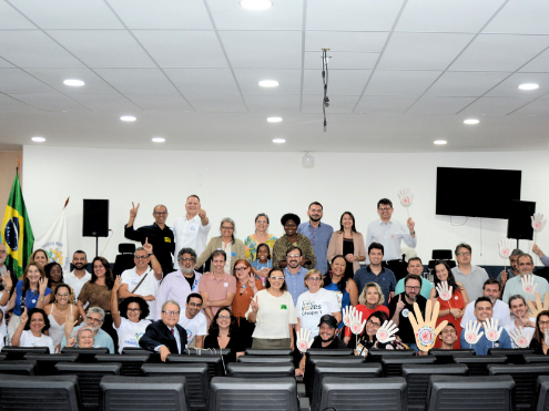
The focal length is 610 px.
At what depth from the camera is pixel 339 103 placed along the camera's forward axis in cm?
699

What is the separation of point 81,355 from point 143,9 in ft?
7.81

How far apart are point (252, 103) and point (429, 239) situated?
5.62m

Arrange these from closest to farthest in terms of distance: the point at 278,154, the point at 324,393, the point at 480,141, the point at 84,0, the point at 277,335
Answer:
1. the point at 324,393
2. the point at 84,0
3. the point at 277,335
4. the point at 480,141
5. the point at 278,154

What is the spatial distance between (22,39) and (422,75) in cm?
341

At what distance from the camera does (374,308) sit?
6.14 metres

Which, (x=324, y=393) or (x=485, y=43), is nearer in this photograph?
(x=324, y=393)

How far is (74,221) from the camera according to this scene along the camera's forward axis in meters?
11.5

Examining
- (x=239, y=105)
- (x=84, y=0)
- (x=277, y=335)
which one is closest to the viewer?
(x=84, y=0)

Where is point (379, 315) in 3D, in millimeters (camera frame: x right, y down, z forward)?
(1035, 1078, 5946)

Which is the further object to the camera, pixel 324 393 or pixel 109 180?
pixel 109 180

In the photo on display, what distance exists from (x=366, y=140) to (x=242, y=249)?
3.01 metres

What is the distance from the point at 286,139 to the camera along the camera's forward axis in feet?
32.9

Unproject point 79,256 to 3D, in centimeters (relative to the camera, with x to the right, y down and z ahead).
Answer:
(-248, 65, 790)

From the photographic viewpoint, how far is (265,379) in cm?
284

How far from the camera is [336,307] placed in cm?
630

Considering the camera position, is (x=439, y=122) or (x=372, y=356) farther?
(x=439, y=122)

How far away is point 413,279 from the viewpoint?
6.20 metres

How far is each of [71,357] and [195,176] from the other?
7816mm

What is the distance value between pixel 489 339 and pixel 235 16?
377cm

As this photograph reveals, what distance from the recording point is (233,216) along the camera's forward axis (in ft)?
38.2

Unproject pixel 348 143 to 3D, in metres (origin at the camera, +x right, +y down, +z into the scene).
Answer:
(1.26, -1.05, 10.30)

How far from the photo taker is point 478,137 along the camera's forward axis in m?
9.55
